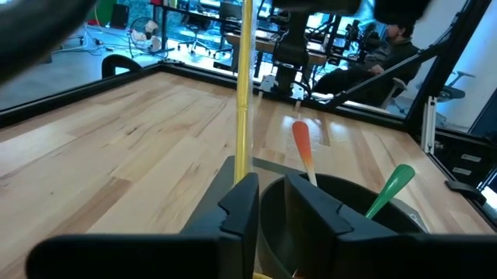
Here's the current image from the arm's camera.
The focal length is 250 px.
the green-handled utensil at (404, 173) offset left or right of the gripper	143 millimetres right
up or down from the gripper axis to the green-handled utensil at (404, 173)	down
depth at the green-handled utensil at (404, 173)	248 millimetres
